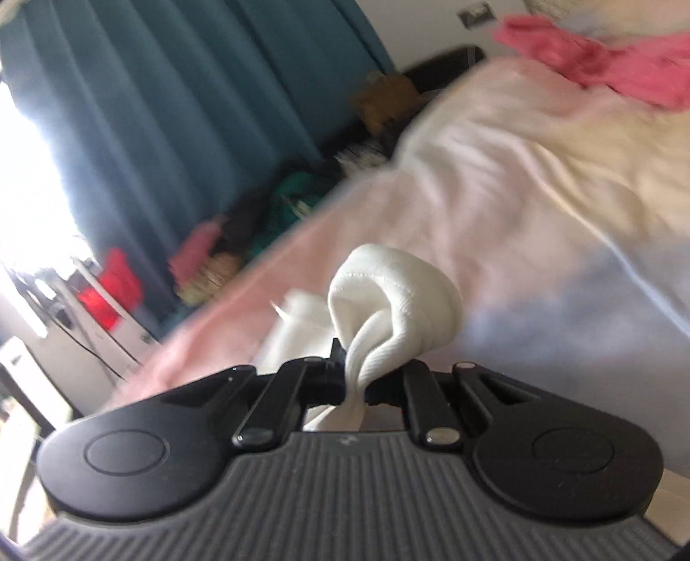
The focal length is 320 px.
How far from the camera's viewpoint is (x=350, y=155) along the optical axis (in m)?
1.20

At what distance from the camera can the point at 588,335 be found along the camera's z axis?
0.518ft

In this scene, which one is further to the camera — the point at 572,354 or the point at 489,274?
the point at 489,274

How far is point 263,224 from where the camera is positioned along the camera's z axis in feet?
3.33

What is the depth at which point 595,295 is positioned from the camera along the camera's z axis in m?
0.17

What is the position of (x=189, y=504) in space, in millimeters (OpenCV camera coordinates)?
(-26, 37, 36)

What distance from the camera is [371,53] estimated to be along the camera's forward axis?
1.40m

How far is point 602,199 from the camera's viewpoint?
0.22m

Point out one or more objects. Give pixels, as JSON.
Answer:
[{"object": "pink garment", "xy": [625, 78]}]

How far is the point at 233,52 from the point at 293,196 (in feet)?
2.68

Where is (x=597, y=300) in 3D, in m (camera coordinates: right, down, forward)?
(0.167, 0.020, 0.170)

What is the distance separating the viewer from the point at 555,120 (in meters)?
0.34

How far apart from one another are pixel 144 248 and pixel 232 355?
3.999 ft

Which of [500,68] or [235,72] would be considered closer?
[500,68]

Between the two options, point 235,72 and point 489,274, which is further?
point 235,72

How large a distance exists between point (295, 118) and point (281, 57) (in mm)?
325

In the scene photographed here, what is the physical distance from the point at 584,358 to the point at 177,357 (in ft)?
1.28

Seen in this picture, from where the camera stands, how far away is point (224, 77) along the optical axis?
3.719ft
